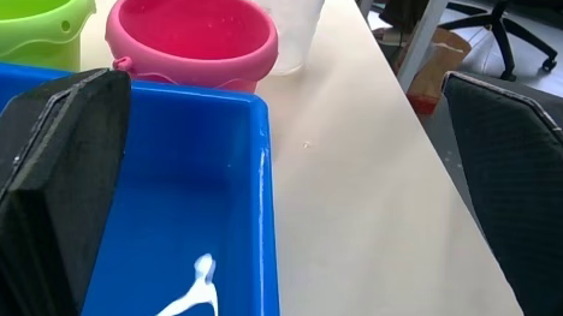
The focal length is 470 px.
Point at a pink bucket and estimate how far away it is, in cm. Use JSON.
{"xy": [202, 36], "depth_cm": 38.7}
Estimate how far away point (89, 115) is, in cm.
7.3
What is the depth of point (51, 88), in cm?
7.5
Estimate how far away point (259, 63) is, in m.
0.310
